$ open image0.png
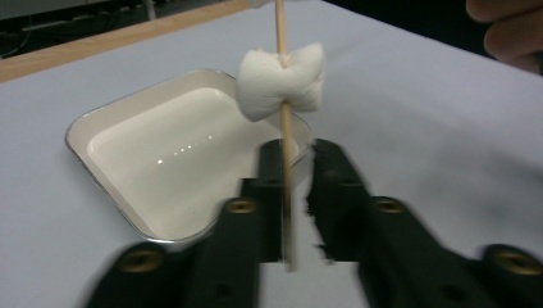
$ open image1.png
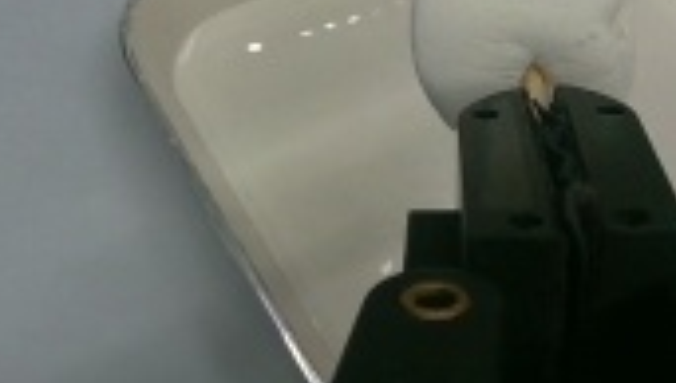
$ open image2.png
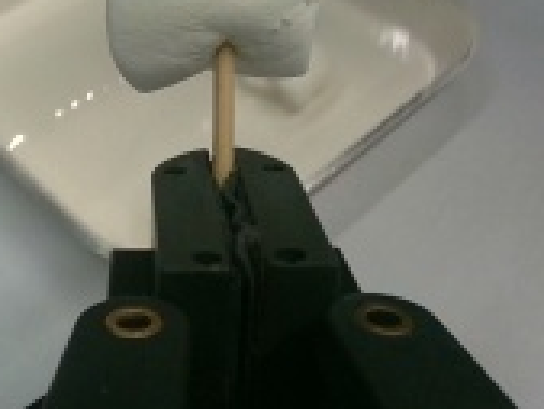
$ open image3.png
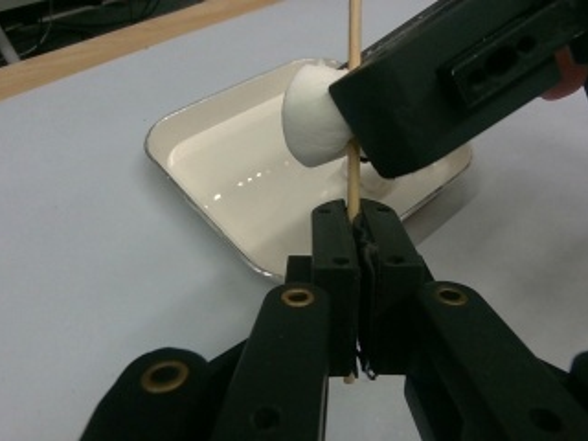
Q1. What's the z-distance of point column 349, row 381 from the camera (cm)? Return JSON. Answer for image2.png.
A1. {"value_cm": 7.1}

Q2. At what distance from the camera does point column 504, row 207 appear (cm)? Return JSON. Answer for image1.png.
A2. {"value_cm": 7.9}

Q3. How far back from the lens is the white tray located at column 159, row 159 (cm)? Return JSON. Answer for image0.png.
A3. {"value_cm": 21.9}

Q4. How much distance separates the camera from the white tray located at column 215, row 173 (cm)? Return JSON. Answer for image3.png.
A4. {"value_cm": 24.0}

